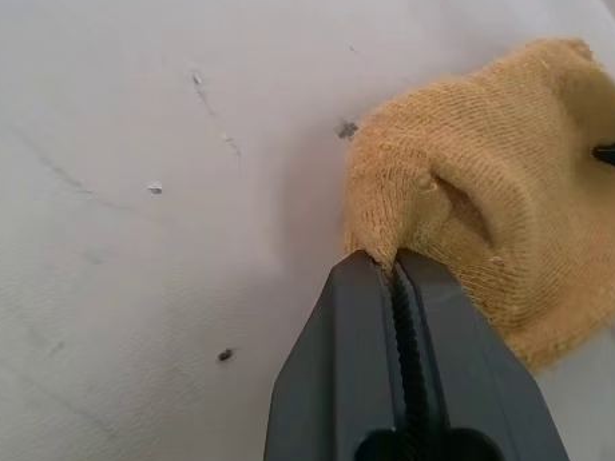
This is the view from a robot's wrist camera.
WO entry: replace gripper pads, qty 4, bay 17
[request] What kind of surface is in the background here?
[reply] a pale, scuffed flat surface
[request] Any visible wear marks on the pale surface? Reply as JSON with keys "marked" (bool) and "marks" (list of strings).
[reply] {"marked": true, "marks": ["dark specks", "faint scratches"]}
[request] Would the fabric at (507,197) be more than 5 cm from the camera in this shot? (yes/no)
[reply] yes
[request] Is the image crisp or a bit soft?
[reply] a bit soft
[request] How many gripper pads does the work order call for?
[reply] 4 pads
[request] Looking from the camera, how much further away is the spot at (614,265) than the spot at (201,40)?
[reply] 3.4 cm
